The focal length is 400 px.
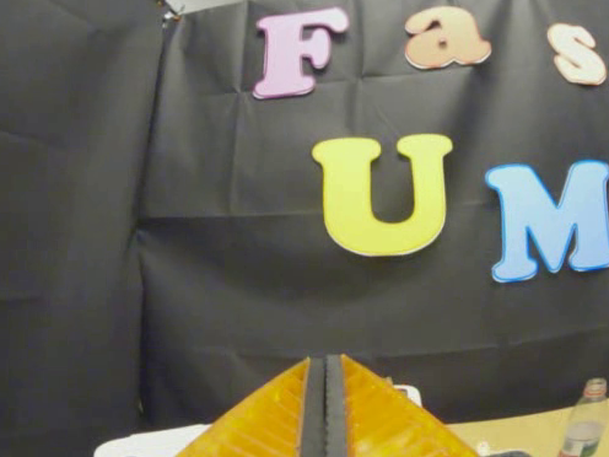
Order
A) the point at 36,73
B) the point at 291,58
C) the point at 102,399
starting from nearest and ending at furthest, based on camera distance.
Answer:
the point at 36,73 < the point at 102,399 < the point at 291,58

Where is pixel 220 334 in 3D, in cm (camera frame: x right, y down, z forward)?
(-22.2, 32.1, 98.7)

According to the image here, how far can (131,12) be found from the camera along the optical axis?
3.399 feet

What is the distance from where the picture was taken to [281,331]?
3.119 feet

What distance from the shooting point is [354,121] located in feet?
3.267

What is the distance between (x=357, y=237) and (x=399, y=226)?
0.343ft

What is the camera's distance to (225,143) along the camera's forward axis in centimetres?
108.8

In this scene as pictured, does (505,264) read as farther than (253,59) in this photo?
No

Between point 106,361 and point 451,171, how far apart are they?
1.089 meters

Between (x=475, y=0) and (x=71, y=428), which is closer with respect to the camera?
(x=71, y=428)

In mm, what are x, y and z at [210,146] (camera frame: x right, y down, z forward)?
(-276, -265, 1097)

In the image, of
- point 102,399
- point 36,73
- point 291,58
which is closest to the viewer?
point 36,73

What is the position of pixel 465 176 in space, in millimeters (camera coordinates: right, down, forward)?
(396, -139, 897)

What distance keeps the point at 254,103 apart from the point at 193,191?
0.340m

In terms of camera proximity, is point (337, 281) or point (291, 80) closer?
point (337, 281)

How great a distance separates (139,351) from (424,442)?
3.806 feet

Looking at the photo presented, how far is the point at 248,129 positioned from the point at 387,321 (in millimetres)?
696

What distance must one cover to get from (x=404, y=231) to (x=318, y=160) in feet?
0.990

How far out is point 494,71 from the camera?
913mm

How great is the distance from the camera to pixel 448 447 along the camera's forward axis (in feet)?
0.283

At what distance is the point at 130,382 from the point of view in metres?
1.009

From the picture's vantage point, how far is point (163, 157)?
44.58 inches

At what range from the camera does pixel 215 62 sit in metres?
1.163
